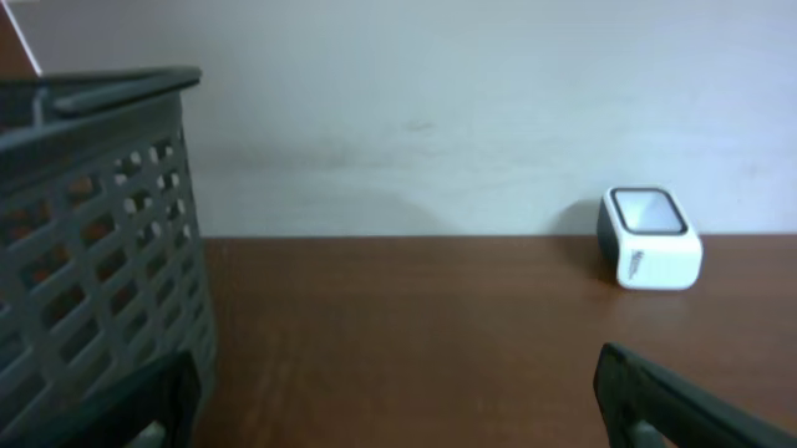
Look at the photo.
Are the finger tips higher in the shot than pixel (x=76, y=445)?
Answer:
Yes.
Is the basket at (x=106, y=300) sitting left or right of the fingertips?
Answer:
With respect to the fingers, the basket at (x=106, y=300) is located on the left.
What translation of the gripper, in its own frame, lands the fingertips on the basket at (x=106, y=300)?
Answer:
The TCP reaches the basket at (x=106, y=300) after a tool-frame translation of 160 mm to the left, 61 mm down and 107 mm forward.
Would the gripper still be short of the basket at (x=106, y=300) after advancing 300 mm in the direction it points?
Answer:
no
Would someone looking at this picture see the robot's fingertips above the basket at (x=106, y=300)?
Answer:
No.
